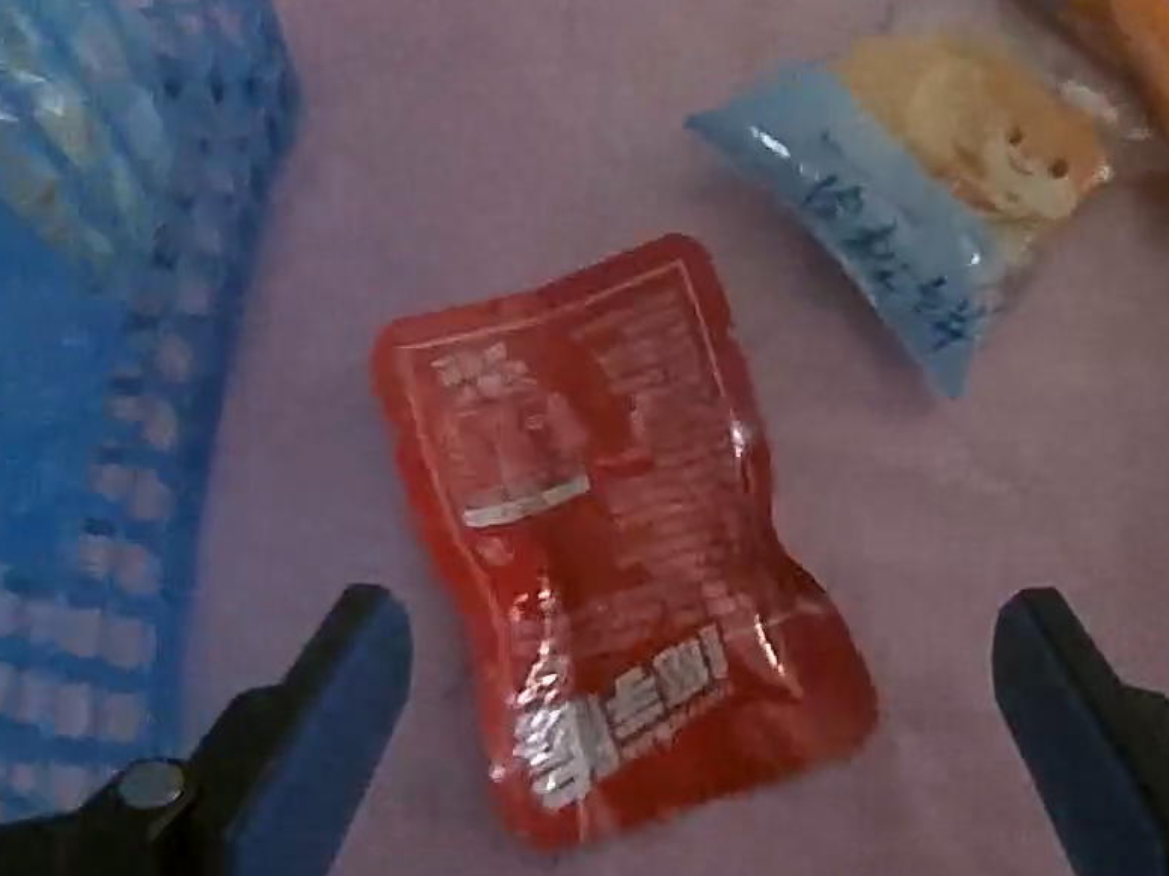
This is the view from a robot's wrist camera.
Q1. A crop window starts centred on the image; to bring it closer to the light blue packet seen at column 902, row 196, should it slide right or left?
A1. right

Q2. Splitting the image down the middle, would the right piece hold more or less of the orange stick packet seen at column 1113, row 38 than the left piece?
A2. more

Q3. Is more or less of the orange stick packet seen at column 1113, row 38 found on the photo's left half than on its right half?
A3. less

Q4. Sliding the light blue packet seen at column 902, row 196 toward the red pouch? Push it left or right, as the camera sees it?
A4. left

